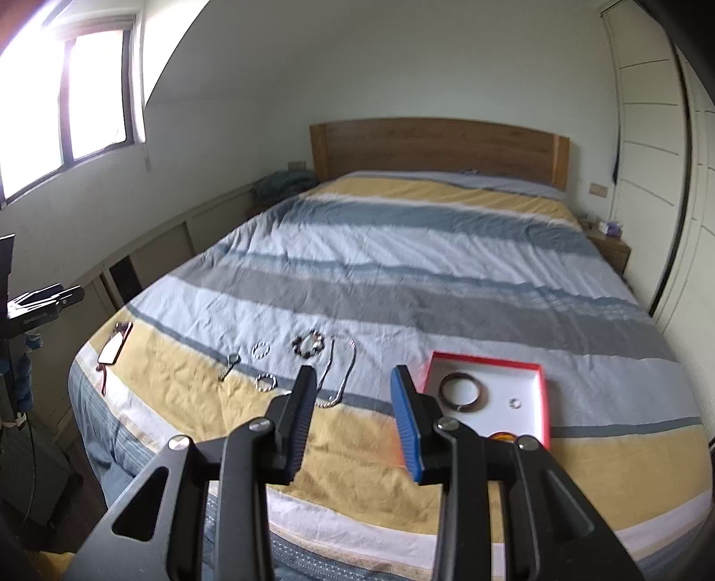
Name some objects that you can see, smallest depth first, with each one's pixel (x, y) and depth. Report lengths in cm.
- red and white tray: [513, 399], 38.6 cm
- wooden headboard: [340, 148], 178.6 cm

